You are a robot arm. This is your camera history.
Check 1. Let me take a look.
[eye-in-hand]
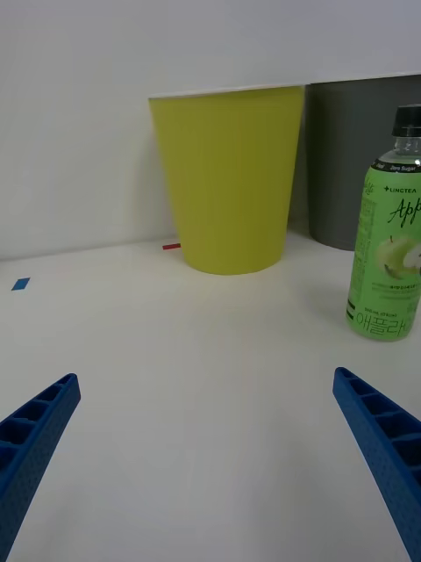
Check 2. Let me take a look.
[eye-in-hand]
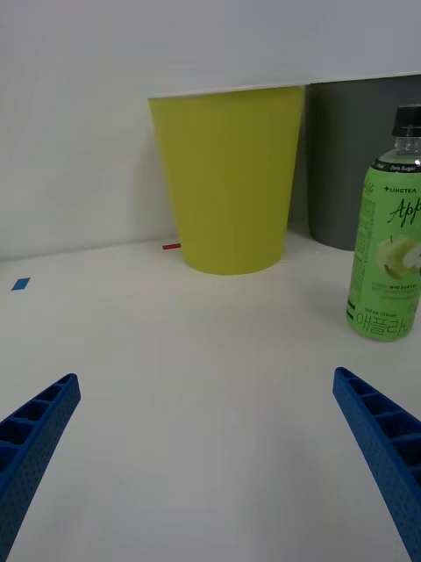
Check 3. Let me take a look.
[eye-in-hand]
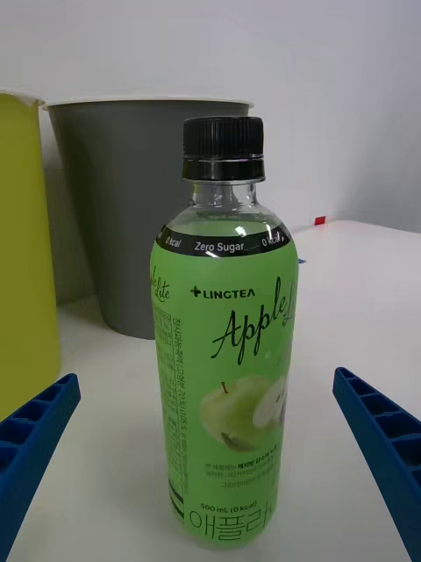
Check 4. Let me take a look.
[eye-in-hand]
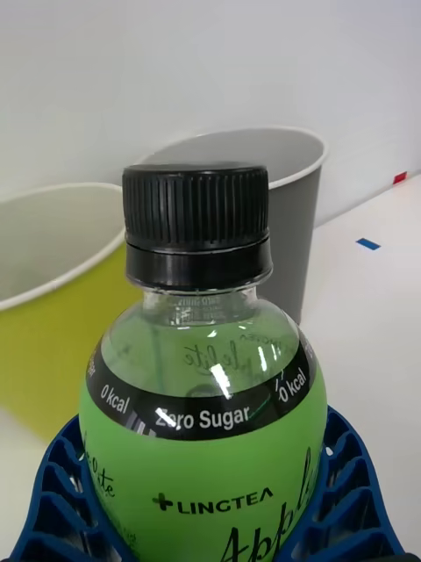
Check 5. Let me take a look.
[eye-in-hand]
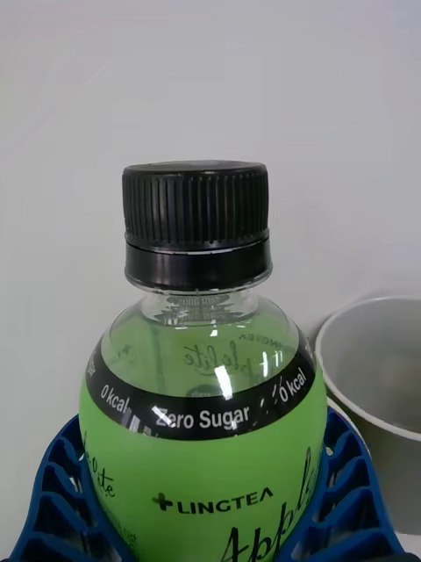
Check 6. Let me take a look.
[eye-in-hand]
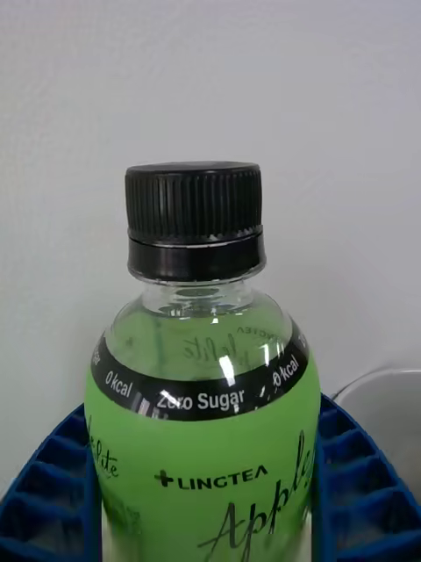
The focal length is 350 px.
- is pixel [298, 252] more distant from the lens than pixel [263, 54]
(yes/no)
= Yes
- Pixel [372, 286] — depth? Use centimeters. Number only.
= 27.7
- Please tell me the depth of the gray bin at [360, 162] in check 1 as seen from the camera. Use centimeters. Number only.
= 44.7
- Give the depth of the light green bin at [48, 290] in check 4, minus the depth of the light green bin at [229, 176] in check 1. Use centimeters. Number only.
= -19.2
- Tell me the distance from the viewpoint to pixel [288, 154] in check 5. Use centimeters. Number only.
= 32.7
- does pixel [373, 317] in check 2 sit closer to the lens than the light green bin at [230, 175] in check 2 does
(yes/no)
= Yes
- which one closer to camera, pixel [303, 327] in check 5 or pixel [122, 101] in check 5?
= pixel [122, 101] in check 5
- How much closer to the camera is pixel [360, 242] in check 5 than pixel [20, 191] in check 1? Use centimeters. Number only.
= 14.5
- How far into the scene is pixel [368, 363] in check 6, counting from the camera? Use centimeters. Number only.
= 32.4
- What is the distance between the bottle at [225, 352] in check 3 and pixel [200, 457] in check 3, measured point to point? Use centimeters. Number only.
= 5.9
